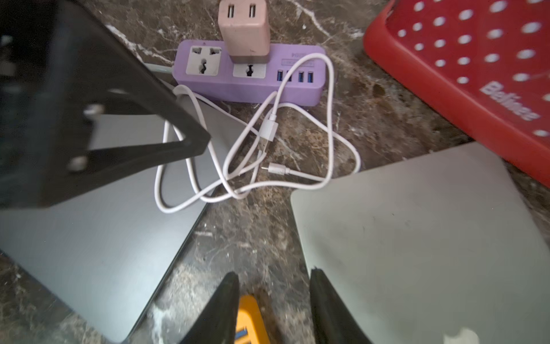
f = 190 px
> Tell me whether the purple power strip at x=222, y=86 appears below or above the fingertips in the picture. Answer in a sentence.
The purple power strip at x=222, y=86 appears above the fingertips in the picture.
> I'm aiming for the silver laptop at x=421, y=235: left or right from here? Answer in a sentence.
In this image, the silver laptop at x=421, y=235 sits on the gripper's right.
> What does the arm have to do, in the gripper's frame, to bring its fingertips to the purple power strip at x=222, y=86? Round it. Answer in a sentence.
Using the gripper's own axes, the move from the fingertips to the purple power strip at x=222, y=86 is 6 cm to the left, 7 cm up and 15 cm forward.
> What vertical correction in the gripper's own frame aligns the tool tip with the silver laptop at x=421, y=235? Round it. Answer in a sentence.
The up/down offset of the silver laptop at x=421, y=235 from the tool axis, in the gripper frame, is 4 cm down.
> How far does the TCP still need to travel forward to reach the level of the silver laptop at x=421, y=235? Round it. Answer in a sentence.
Counting only the direction the gripper points, the silver laptop at x=421, y=235 is ahead of the jaw tips by 7 cm.
